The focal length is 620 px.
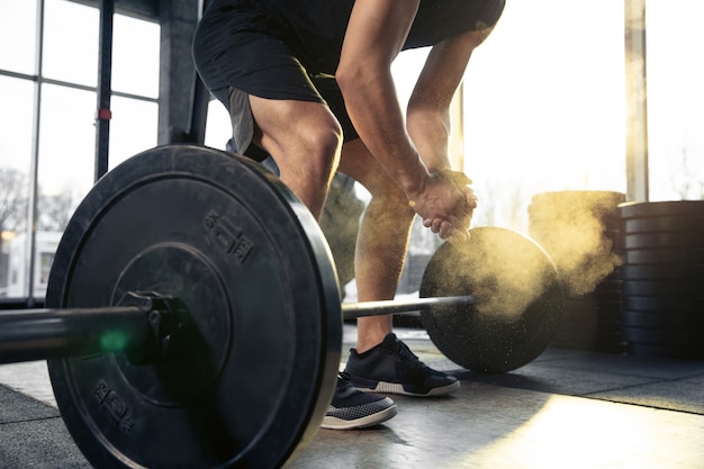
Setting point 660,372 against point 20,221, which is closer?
point 660,372

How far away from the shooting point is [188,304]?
31.2 inches

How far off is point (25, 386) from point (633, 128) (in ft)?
10.6

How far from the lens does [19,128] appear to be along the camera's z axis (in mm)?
5820

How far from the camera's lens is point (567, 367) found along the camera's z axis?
2387 mm

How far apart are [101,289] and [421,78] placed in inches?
39.3

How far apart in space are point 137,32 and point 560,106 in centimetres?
519

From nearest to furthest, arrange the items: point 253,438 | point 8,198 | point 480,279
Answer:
1. point 253,438
2. point 480,279
3. point 8,198

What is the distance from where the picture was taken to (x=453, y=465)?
1.04 m

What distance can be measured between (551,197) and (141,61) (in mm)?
5426

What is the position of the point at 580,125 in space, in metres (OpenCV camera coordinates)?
(1.41, -0.67, 3.81)

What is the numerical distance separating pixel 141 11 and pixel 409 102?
6431 mm

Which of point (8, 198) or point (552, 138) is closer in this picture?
point (552, 138)

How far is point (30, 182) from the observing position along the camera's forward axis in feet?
19.4

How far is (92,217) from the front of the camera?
0.88 m

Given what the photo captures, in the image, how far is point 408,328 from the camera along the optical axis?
14.4ft

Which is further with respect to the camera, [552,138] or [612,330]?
[552,138]

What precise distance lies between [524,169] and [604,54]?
2.80 ft

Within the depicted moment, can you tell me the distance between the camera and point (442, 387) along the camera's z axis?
1629 mm

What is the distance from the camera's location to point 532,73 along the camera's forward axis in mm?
4176

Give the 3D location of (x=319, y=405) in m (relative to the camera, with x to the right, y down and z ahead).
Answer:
(-0.04, 0.20, 0.71)

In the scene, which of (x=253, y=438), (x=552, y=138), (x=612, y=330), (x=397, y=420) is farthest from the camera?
(x=552, y=138)

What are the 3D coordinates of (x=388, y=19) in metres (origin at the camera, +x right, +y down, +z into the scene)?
(0.06, -0.37, 1.08)
